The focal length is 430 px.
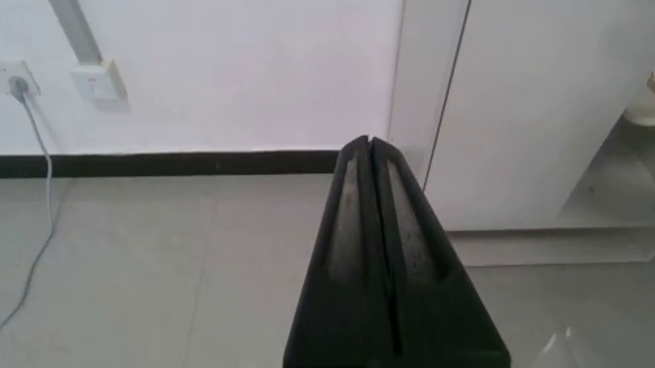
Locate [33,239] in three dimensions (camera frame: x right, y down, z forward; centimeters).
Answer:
(-56.5, 10.6, 81.0)

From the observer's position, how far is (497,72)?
1.512ft

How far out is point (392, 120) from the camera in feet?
2.592

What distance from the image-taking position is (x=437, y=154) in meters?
0.549

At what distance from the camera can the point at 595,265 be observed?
0.804m

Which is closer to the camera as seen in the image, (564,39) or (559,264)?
(564,39)

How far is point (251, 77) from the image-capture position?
0.748 metres

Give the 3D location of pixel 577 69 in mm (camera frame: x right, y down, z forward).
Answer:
(282, -129, 465)

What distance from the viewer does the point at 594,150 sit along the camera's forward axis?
22.33 inches

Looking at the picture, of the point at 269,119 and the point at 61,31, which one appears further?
the point at 269,119

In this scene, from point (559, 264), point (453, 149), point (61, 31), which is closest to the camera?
point (453, 149)

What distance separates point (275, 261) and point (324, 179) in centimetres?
21.0

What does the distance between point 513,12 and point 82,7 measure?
62.1 centimetres

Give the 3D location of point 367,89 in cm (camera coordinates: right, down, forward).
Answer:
(7.1, -17.6, 77.8)

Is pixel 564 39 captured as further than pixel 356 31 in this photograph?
No

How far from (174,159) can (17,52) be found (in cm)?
31.4

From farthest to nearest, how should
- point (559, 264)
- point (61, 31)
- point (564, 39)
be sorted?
1. point (559, 264)
2. point (61, 31)
3. point (564, 39)

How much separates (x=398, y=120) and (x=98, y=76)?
0.514 meters

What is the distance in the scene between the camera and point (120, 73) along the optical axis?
0.728 m

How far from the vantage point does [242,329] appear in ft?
2.329

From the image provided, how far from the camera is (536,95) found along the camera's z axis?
0.489m

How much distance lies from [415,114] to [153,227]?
55.0 centimetres

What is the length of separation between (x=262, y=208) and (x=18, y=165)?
0.509 meters
